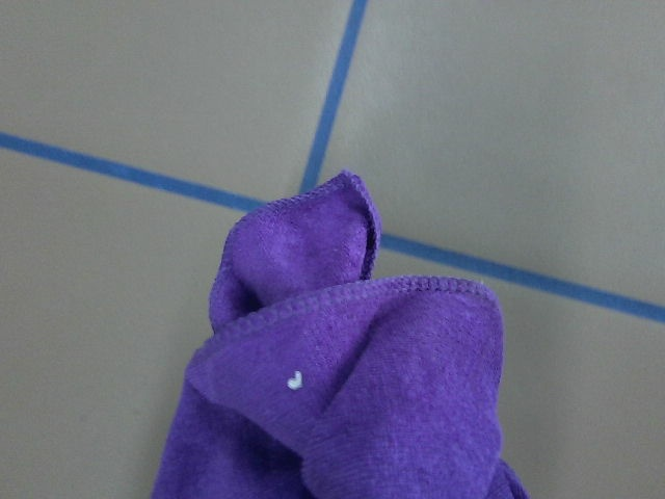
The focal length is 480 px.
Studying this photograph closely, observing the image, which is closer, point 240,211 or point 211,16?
point 240,211

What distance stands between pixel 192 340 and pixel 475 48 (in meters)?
0.27

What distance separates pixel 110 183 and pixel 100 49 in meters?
0.10

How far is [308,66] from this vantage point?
13.03 inches

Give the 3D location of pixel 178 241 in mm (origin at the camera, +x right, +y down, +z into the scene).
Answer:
(-101, -4, 311)

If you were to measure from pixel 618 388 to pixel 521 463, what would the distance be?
0.248 feet

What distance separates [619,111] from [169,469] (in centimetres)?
34.0

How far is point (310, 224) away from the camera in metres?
0.20

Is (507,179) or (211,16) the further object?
(211,16)

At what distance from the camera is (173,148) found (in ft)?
1.05

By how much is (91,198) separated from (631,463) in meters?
0.37

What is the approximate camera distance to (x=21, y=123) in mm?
326

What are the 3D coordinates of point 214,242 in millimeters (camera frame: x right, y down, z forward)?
(-77, -3, 310)

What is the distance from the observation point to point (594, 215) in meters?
0.31

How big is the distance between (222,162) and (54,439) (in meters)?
0.20

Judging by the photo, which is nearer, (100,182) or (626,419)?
(626,419)

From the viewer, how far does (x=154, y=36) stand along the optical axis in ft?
1.10

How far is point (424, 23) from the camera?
33.6 centimetres

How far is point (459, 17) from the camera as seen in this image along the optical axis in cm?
33.6

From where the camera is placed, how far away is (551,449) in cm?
28.6

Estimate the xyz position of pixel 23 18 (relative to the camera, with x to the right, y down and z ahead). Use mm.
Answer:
(-221, -163, 339)
